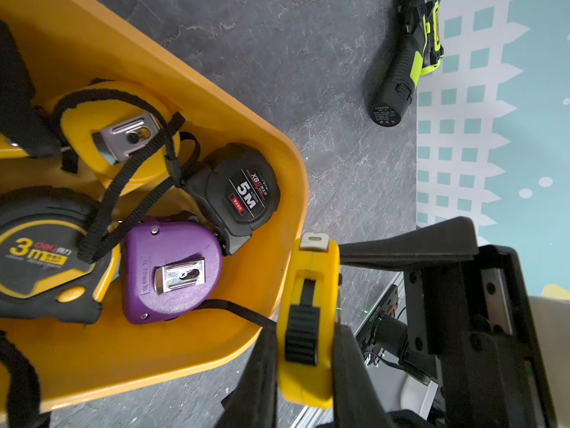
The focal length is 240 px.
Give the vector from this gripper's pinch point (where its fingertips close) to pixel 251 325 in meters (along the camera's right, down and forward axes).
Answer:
(-0.034, 0.038, 0.108)

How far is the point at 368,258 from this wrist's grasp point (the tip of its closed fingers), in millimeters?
66

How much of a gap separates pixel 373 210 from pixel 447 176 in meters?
0.272

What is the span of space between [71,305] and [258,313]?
4.65 inches

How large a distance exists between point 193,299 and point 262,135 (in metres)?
0.126

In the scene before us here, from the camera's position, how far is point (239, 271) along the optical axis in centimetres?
23.4

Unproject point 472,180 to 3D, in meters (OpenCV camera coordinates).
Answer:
(0.429, -0.072, 0.517)

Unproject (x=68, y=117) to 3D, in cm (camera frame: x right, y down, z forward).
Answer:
(-10.9, -4.6, 12.8)

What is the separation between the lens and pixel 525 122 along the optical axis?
412 millimetres

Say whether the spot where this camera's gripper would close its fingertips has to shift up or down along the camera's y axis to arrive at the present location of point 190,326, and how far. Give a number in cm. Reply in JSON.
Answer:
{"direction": "down", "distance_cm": 3.3}

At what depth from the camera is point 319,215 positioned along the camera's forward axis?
1.066ft

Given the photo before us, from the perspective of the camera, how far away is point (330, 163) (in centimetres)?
32.1

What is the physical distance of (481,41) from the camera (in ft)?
1.364

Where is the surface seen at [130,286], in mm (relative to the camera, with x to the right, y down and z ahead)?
(-100, 44, 163)

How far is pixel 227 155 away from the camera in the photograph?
186 mm

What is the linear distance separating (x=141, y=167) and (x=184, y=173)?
0.105 ft

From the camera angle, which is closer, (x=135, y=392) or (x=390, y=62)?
(x=135, y=392)

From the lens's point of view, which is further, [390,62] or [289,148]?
[390,62]

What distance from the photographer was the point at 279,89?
246mm

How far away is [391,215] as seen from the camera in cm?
48.6

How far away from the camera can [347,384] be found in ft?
0.212

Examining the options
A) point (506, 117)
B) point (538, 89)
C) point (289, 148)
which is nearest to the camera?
point (289, 148)

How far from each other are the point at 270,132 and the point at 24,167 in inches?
5.53

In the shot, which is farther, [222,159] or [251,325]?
[251,325]

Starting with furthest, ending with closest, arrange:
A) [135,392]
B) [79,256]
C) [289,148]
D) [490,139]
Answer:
[490,139] > [135,392] > [289,148] > [79,256]

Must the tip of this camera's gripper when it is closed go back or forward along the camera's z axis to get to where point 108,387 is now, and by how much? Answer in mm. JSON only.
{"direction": "forward", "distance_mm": 37}

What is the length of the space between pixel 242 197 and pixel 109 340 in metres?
0.119
